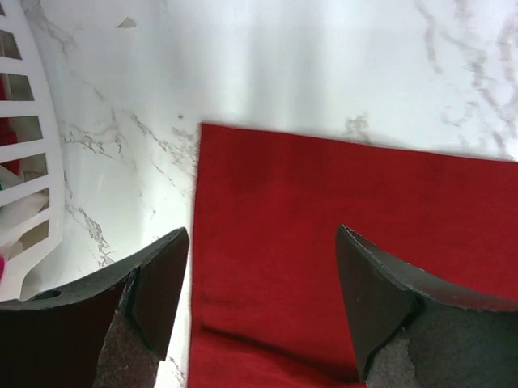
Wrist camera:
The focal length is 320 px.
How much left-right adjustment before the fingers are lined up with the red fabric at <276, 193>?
Right 0.010 m.
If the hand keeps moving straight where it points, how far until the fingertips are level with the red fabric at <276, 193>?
0.051 m.
